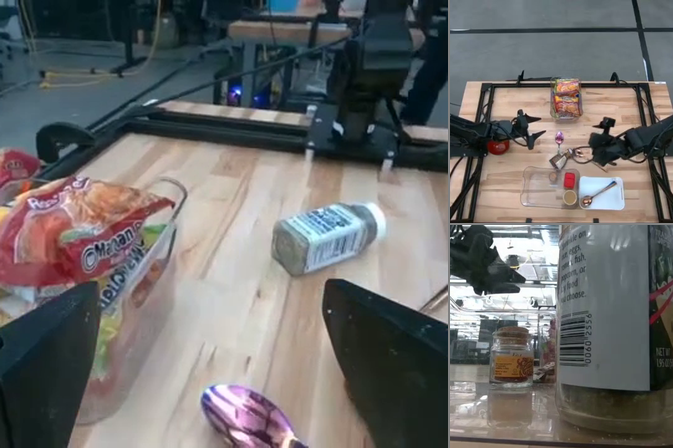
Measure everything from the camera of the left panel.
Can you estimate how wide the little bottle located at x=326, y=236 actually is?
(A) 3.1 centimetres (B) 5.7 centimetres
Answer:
(B) 5.7 centimetres
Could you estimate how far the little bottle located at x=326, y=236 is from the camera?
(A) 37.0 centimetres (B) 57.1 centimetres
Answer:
(A) 37.0 centimetres
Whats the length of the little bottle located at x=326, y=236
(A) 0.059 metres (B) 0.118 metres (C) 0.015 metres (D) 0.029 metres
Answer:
(B) 0.118 metres
